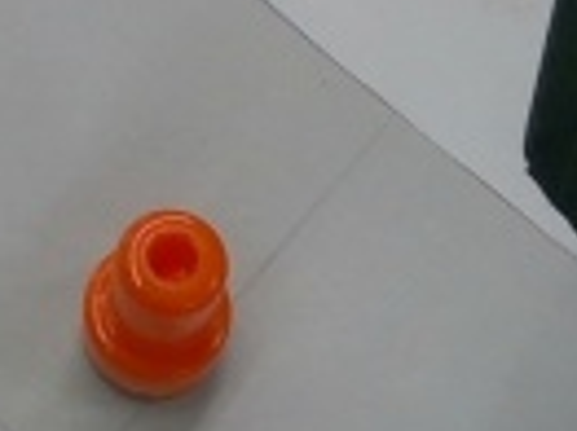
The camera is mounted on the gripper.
(1) distance camera point [59, 85]
I need it in m.
Solution: roughly 0.193 m
(2) In this picture, how far from the camera is the small orange stamp seen at [160, 305] (m)?
Solution: roughly 0.144 m
(3) Camera distance of point [28, 208] (m)?
Solution: roughly 0.180 m
(4) Work out how far the small orange stamp seen at [160, 305] is from point [469, 332]. I need it in m.
Solution: roughly 0.069 m
